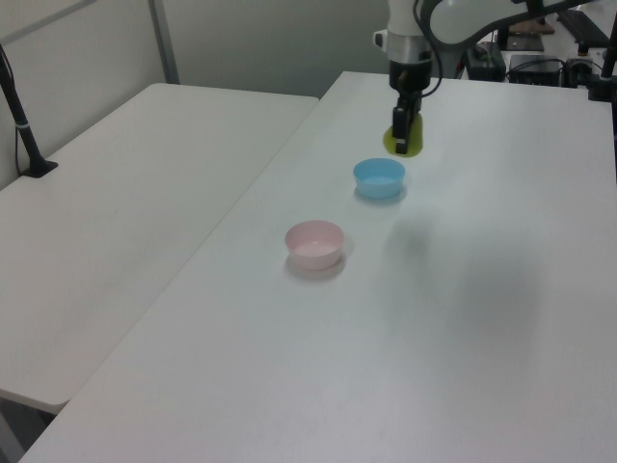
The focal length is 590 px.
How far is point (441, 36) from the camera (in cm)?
86.8
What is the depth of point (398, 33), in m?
0.982
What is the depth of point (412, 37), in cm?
97.5
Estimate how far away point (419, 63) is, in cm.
101.9
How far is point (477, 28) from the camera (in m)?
0.850
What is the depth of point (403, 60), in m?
1.003
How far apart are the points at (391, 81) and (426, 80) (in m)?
0.061
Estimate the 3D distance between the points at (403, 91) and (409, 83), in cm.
1.8
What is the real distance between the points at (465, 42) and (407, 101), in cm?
19.4
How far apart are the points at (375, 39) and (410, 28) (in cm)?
11.6
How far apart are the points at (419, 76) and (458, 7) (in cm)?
19.3
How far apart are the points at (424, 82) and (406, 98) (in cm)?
4.2
